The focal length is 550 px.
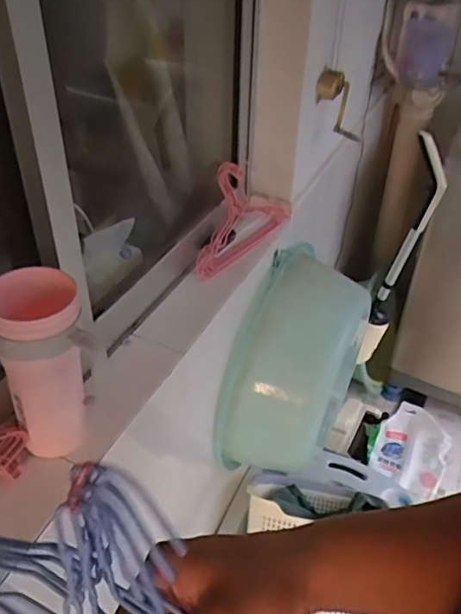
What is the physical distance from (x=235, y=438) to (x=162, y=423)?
224mm

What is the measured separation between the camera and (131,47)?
115.0 centimetres

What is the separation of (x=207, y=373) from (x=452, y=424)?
1.074 meters

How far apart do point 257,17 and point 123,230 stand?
1.786 feet

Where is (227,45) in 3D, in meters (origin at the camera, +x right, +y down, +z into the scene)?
(-0.006, -0.546, 1.138)

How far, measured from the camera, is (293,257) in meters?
1.231

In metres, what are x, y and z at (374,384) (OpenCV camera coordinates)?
(0.538, 0.291, 2.079)

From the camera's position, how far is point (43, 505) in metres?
0.780

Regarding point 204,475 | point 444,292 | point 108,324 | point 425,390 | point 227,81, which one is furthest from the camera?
point 425,390

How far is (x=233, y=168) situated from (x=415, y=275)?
85.9 cm

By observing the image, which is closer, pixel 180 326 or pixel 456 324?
pixel 180 326

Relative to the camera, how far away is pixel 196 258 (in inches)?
43.61

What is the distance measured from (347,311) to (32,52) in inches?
40.49

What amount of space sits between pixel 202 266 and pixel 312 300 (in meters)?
0.355

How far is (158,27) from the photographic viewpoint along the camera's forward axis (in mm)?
1151

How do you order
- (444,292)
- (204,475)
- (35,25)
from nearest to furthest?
(35,25) < (204,475) < (444,292)

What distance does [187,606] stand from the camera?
0.324 metres

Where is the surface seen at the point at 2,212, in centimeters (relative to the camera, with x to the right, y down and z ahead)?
(-29.9, -12.4, 72.0)

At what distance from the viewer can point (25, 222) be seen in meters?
0.716

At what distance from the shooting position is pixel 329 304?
1.364 metres

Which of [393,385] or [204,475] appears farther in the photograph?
[393,385]

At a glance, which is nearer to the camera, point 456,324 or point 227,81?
point 227,81

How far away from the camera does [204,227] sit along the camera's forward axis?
1.176 m
